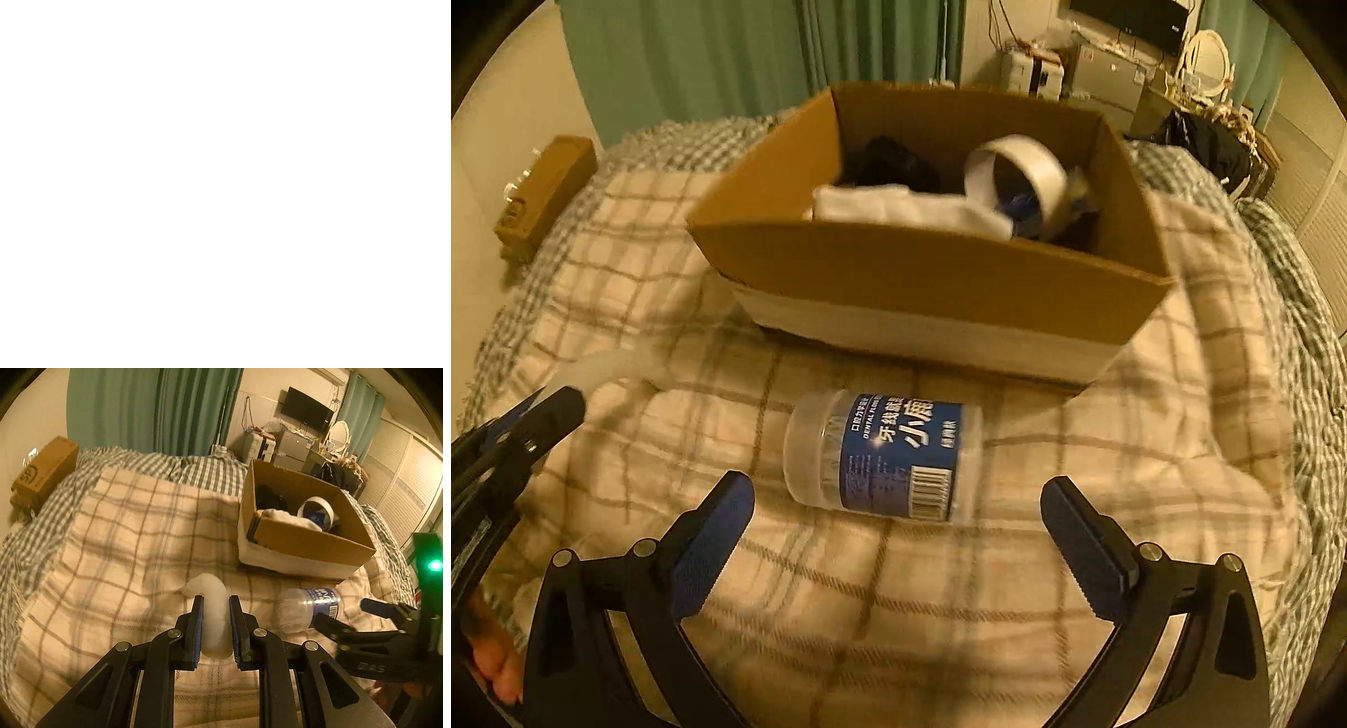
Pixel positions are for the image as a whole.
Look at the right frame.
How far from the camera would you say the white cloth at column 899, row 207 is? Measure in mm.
The estimated depth of the white cloth at column 899, row 207 from the camera is 184 mm.
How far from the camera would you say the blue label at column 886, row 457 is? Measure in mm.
The estimated depth of the blue label at column 886, row 457 from the camera is 139 mm.
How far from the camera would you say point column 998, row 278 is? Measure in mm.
The estimated depth of point column 998, row 278 from the camera is 117 mm.
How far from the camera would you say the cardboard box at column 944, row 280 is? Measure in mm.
The estimated depth of the cardboard box at column 944, row 280 from the camera is 125 mm.
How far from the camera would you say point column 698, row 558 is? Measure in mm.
The estimated depth of point column 698, row 558 from the camera is 65 mm.
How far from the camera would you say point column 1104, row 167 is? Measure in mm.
The estimated depth of point column 1104, row 167 from the camera is 172 mm.
